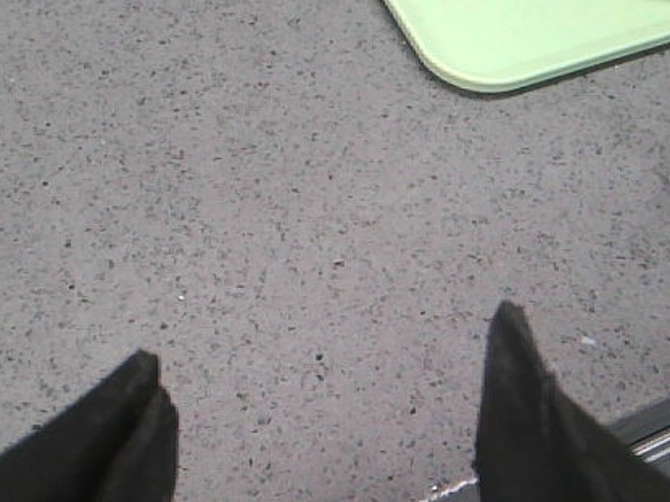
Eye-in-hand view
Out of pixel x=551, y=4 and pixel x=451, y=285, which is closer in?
Pixel x=451, y=285.
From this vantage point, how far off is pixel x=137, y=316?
0.304 meters.
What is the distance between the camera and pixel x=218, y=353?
0.297 meters.
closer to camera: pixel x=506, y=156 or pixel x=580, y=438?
Pixel x=580, y=438.
